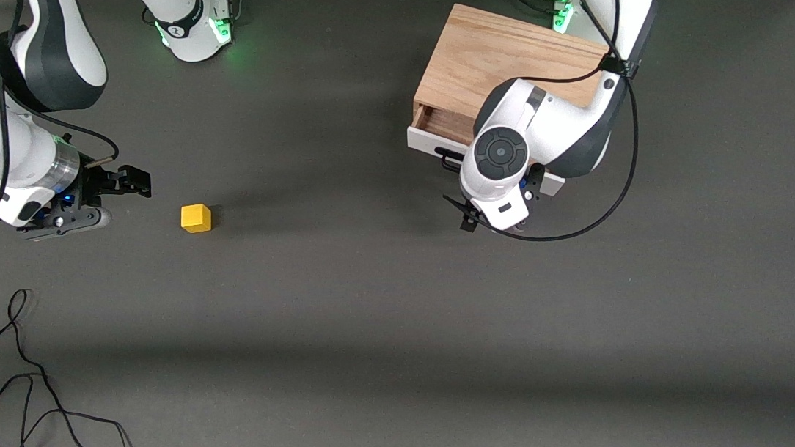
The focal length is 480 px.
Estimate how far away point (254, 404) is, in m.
0.970
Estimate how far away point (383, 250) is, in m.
1.070
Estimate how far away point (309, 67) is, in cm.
124.2
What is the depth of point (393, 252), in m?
1.069
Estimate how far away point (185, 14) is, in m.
1.138
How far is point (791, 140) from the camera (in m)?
1.114
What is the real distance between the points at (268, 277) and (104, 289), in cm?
36.3
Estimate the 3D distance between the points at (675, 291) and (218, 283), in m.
0.981
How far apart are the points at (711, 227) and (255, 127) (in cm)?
107.6
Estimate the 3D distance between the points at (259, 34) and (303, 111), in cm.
27.4
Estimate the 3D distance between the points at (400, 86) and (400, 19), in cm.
20.7
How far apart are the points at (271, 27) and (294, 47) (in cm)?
9.8
